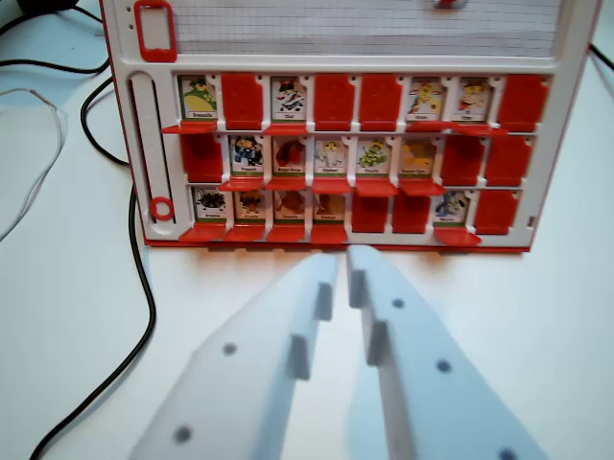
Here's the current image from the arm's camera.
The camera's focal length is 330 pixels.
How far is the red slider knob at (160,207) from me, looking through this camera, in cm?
26.0
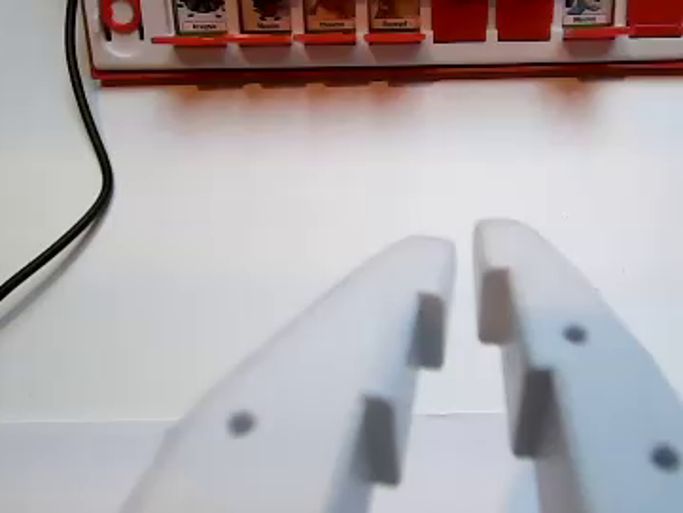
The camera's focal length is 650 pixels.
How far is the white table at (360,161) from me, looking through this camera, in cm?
30.1
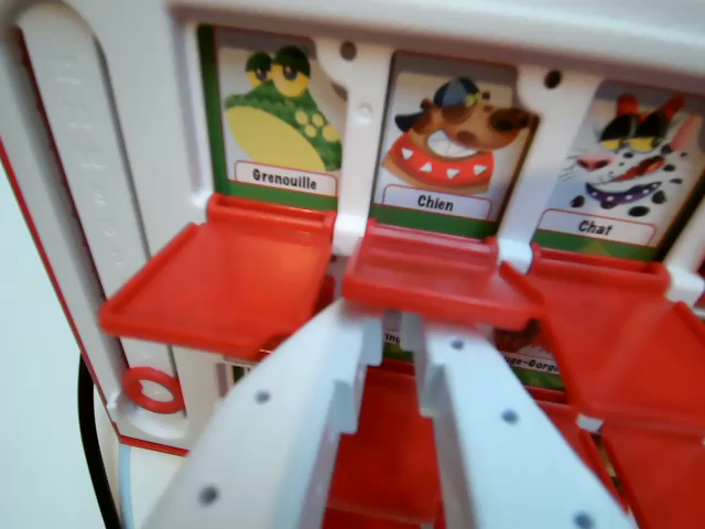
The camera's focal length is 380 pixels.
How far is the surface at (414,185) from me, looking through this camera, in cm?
7.4
